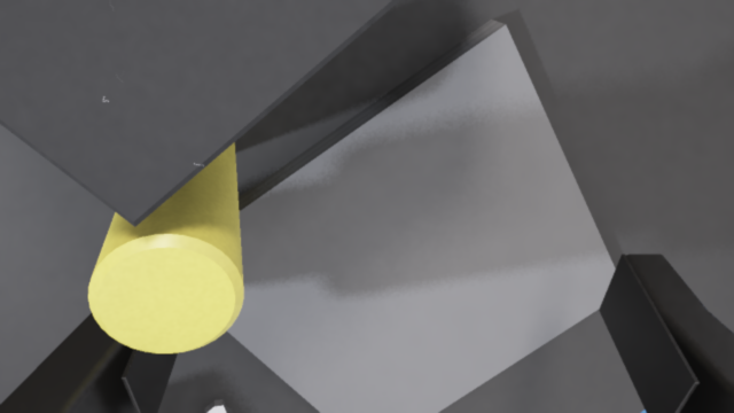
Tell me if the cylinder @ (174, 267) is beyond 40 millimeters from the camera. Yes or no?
yes
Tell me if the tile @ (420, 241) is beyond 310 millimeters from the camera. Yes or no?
no
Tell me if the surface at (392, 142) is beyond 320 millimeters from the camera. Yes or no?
no
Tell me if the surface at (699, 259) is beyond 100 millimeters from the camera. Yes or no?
yes
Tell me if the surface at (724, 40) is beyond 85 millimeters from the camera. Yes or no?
yes
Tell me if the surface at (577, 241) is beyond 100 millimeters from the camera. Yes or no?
yes
